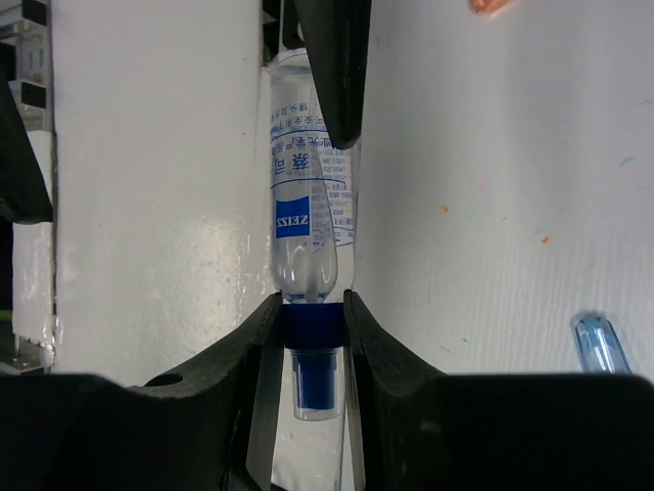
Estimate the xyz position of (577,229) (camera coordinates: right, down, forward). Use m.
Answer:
(0.162, -0.012, 0.261)

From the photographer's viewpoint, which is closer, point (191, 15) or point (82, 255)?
point (191, 15)

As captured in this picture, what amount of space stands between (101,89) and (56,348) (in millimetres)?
380

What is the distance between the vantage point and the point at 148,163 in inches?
18.81

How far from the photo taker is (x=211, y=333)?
437mm

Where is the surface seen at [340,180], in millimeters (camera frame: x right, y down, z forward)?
(4, -24, 146)

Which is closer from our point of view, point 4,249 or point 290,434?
point 290,434

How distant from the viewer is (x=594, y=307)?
25.8 centimetres

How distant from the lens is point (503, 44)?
27.8 cm

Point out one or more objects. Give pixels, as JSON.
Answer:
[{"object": "small clear spray bottle", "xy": [312, 205]}]

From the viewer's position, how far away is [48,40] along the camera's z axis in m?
0.570

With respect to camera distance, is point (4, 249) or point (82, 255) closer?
point (82, 255)

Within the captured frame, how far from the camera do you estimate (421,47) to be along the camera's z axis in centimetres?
30.6

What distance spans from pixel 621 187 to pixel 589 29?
103mm

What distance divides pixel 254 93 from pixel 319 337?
32.2 centimetres

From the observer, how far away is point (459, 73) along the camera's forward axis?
293mm

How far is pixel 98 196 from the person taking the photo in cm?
53.2

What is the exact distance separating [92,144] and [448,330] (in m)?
0.507
